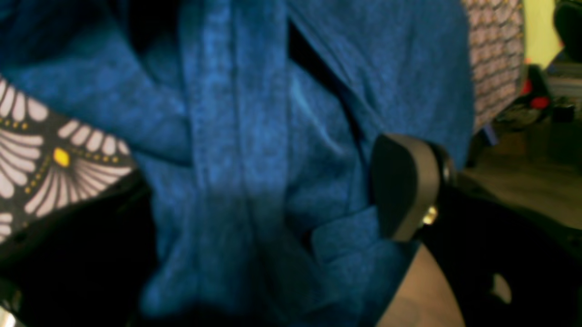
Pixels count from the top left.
**Question:** Which is at a greater distance from the camera, the spot at pixel (482, 85) or the spot at pixel (48, 156)?
Options: the spot at pixel (48, 156) | the spot at pixel (482, 85)
**Answer:** the spot at pixel (482, 85)

**Question:** Quick sanity check: the spot at pixel (488, 29) more than 60 cm out from the camera?
Options: No | Yes
**Answer:** No

**Question:** Length of the straight line joining the spot at pixel (488, 29) and the spot at pixel (62, 158)?
Options: 75 cm | 37 cm | 150 cm
**Answer:** 37 cm

**Question:** Which is at less depth: the spot at pixel (62, 158) or the spot at pixel (482, 22)?
Options: the spot at pixel (62, 158) | the spot at pixel (482, 22)
**Answer:** the spot at pixel (62, 158)

